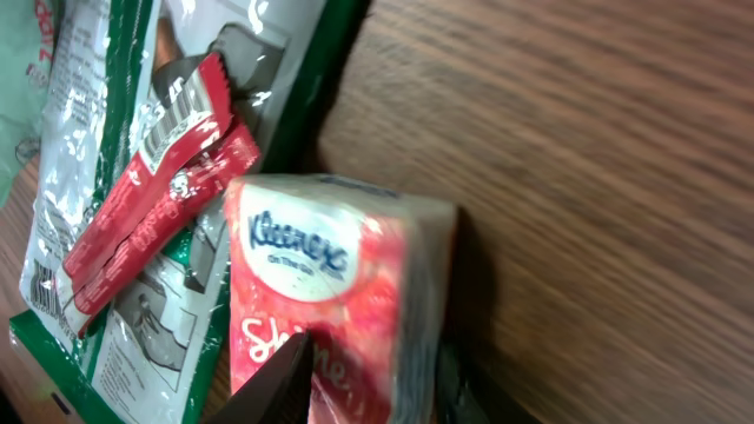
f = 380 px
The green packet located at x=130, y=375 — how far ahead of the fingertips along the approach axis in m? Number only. 0.045
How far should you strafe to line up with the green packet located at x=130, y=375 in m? 0.104 left
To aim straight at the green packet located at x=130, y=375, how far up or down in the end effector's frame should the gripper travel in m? 0.060 down
